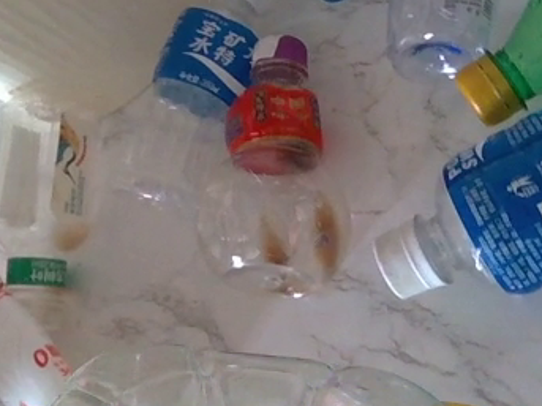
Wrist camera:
distance camera the surface at (x=470, y=56)
(Unit: centimeters) Reply in plain English.
=> The estimated depth of the surface at (x=470, y=56) from the camera is 29.7 centimetres.
Where along the depth axis is the surface at (x=240, y=51), counting from the camera, in centimeters? Reply in plain English.
=> The camera sees the surface at (x=240, y=51) at a depth of 36.1 centimetres.
Distance, the surface at (x=240, y=51) to the surface at (x=411, y=191), in centimeters? Reply in plain English.
=> The 3D distance between the surface at (x=240, y=51) and the surface at (x=411, y=191) comes to 12.7 centimetres.
Work out whether the surface at (x=463, y=360) or the surface at (x=131, y=117) is the more distant one. Reply in plain English.
=> Measured from the camera, the farther of the surface at (x=463, y=360) and the surface at (x=131, y=117) is the surface at (x=131, y=117).
How far does the camera sit from the surface at (x=411, y=191), in centimeters? Reply in plain English.
=> Relative to the camera, the surface at (x=411, y=191) sits at a depth of 32.3 centimetres.
